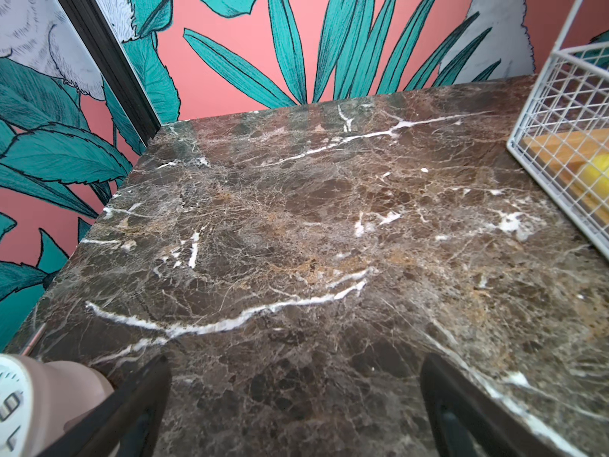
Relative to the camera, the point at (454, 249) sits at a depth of 20.1 centimetres.
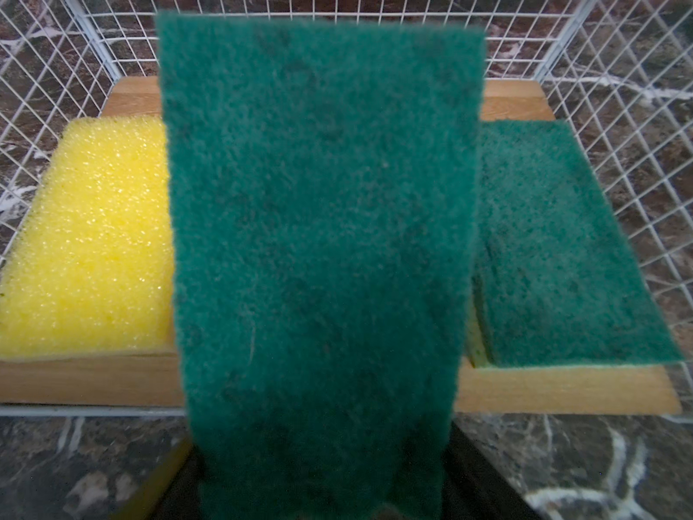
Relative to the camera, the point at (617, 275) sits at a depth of 12.9 centimetres.
